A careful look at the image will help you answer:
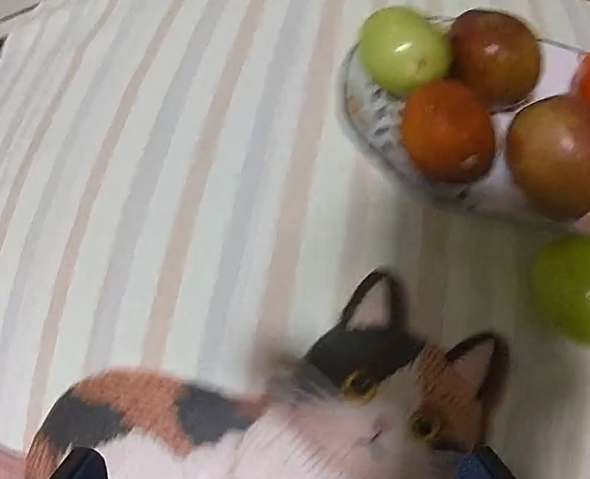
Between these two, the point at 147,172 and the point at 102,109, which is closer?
the point at 147,172

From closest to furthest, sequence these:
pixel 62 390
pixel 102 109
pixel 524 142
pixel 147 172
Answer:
pixel 524 142 → pixel 62 390 → pixel 147 172 → pixel 102 109

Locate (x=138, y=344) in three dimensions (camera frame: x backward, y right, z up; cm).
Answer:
(-22.7, -8.9, -5.8)

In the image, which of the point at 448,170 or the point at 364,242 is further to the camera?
the point at 364,242

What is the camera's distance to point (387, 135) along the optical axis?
243 mm

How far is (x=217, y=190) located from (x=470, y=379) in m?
0.18

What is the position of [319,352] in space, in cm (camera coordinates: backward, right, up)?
(-21.3, 1.3, -5.7)

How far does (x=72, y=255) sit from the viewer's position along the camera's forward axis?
0.841 ft

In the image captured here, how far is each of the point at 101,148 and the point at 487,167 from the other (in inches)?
9.93

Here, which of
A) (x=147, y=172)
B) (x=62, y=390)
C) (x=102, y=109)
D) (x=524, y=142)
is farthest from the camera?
(x=102, y=109)

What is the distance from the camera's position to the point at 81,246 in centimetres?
25.8

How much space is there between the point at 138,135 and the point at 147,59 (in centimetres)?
8.4

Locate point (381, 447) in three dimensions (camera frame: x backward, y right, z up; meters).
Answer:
(-0.190, 0.044, -0.100)

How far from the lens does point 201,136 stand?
27.7 cm

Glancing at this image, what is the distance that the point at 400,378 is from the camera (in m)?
0.20

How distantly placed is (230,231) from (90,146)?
0.14m

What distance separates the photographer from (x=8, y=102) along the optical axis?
33.7 centimetres

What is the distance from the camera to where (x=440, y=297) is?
0.711 feet

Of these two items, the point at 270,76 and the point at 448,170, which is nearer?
the point at 448,170

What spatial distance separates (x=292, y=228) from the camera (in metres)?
0.24

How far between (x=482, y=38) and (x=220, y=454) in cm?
27.0

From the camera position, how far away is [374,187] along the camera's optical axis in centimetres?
24.6

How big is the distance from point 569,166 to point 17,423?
35.1 cm
